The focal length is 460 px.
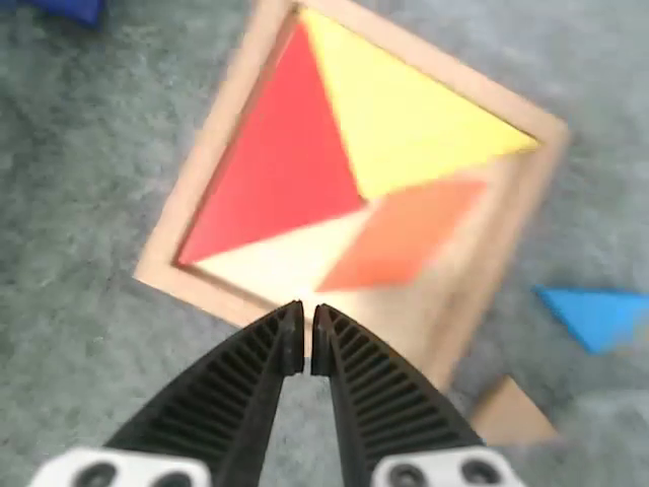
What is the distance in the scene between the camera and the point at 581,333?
0.603 ft

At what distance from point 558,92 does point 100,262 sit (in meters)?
0.19

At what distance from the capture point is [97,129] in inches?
6.47

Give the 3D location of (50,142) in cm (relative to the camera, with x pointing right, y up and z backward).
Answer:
(-10.1, 3.6, -16.3)

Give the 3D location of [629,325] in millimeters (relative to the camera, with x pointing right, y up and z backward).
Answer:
(119, -33, -185)

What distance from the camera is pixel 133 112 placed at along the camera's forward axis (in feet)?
0.54

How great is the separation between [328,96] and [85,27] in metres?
0.09

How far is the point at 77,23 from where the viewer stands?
0.526 feet

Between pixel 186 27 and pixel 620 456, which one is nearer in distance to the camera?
pixel 186 27

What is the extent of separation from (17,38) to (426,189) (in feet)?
0.51

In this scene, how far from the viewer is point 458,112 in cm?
16.7

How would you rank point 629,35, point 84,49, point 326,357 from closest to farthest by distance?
point 326,357
point 84,49
point 629,35

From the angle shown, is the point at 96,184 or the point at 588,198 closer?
the point at 96,184

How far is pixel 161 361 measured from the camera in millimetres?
174

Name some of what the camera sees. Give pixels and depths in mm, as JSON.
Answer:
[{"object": "wooden tray", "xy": [215, 142], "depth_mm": 160}, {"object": "red triangle", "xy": [275, 172], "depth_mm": 162}]

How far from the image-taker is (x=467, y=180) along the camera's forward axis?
0.560 feet

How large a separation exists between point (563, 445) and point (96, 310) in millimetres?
196

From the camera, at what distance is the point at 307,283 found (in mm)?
175
